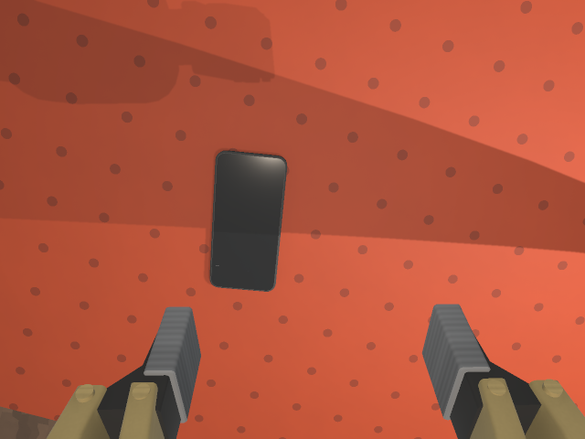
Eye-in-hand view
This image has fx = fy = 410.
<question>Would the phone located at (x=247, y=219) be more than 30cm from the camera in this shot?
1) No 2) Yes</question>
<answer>2</answer>
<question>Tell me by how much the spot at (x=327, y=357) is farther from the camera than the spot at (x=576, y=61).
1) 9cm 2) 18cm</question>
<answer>1</answer>
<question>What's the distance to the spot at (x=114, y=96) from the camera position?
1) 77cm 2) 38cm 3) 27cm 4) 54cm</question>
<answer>2</answer>
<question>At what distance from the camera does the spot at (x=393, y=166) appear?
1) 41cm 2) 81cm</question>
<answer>1</answer>
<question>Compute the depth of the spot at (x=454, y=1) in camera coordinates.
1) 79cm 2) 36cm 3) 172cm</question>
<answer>2</answer>
